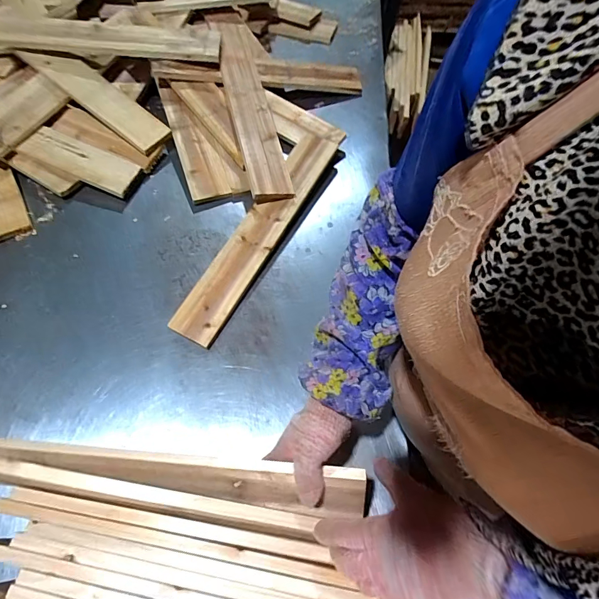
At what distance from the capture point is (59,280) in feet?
2.095

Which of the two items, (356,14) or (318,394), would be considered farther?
(356,14)

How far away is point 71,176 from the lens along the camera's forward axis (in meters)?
0.718

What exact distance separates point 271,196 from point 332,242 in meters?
0.144

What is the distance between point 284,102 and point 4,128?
1.868ft

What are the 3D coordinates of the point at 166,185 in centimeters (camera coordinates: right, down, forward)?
(-27.7, -23.4, 76.0)

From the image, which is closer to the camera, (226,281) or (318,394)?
(318,394)

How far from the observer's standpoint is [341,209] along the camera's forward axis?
75.4 cm

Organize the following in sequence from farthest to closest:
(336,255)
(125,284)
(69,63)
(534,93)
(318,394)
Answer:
(69,63), (336,255), (125,284), (318,394), (534,93)

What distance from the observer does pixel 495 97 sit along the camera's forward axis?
18.8cm

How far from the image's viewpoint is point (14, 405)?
1.772ft

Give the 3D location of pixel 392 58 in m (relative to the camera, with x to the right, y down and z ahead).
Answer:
(0.283, -0.741, 1.168)

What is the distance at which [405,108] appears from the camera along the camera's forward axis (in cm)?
111.5

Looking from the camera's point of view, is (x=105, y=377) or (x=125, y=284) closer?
(x=105, y=377)

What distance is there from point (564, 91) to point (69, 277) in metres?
0.711

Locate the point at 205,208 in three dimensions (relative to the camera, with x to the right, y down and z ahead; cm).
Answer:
(-19.0, -18.1, 73.5)

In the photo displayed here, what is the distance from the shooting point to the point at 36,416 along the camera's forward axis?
529 mm

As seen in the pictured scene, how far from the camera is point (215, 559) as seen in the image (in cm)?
40.0

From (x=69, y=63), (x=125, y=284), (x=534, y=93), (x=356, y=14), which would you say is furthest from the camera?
(x=356, y=14)

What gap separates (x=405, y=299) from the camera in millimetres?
276

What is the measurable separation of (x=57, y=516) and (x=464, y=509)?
1.435 ft

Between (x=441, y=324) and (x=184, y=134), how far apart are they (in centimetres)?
73.0

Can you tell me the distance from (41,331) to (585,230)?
27.81 inches
